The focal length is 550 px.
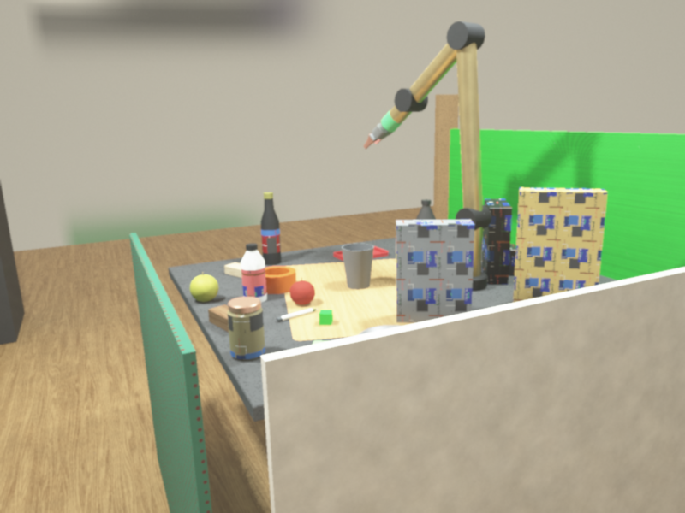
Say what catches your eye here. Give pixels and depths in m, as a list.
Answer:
- bottle (270, 232): 1.741 m
- box (558, 240): 1.267 m
- cube (325, 317): 1.248 m
- jar (246, 328): 1.062 m

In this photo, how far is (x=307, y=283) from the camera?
1378 mm

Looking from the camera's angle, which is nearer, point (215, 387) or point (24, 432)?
point (24, 432)

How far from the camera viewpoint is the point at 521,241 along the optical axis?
4.237ft

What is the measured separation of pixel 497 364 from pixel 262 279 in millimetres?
674

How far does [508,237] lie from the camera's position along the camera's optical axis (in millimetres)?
1477

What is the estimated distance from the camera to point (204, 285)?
1403 millimetres

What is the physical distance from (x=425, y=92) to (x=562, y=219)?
1.714ft

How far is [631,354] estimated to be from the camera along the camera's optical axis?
110.8 centimetres

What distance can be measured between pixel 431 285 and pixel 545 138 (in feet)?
2.523

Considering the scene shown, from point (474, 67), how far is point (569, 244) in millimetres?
495

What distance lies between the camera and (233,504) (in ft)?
5.509

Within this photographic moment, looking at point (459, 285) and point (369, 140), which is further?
point (369, 140)

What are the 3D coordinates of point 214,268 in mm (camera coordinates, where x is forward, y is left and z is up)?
(1744, 408, -40)

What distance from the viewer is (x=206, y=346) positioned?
2839mm

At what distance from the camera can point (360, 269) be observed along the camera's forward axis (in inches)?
58.25

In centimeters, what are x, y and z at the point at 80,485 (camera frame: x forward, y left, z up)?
(178.7, 85.3, -74.7)

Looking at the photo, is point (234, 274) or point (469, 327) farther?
point (234, 274)
